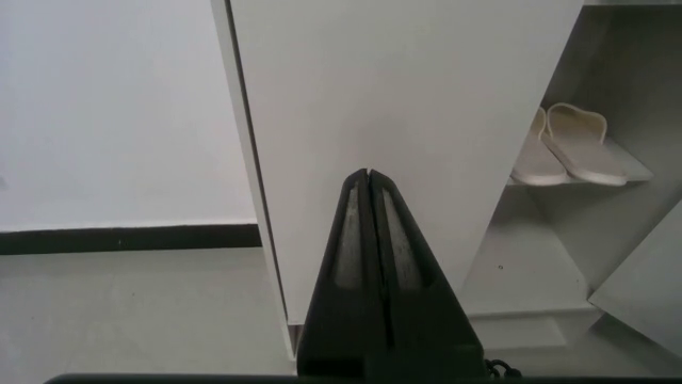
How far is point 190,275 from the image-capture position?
2.200 ft

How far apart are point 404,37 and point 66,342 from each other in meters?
0.701

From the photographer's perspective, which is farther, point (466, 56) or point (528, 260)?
point (528, 260)

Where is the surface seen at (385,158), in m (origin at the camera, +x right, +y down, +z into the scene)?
(0.037, -0.031, 0.280)

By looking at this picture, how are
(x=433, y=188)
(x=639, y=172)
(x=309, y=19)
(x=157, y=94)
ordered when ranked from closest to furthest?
(x=309, y=19) → (x=433, y=188) → (x=639, y=172) → (x=157, y=94)

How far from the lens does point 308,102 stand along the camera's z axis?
9.51 inches

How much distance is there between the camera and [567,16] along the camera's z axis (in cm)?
21.9

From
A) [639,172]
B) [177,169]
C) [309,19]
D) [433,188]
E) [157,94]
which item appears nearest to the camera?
[309,19]

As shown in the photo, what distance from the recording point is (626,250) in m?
0.437

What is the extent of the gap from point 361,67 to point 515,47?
0.103 metres

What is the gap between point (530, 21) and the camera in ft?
0.718

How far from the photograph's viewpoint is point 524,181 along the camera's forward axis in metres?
0.377

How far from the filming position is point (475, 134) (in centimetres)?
27.4

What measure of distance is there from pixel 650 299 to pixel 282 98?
49.2cm

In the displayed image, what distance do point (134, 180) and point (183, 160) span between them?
0.105 m

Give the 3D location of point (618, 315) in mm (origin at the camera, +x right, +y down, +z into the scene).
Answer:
(372, 158, 459)

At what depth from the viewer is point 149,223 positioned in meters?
0.666

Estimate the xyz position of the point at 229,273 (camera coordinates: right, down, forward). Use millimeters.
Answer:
(-212, 149, 675)

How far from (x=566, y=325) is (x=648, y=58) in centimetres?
40.0

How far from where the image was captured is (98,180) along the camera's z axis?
1.961 ft

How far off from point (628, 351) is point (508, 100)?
578 millimetres

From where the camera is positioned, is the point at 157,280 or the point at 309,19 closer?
the point at 309,19
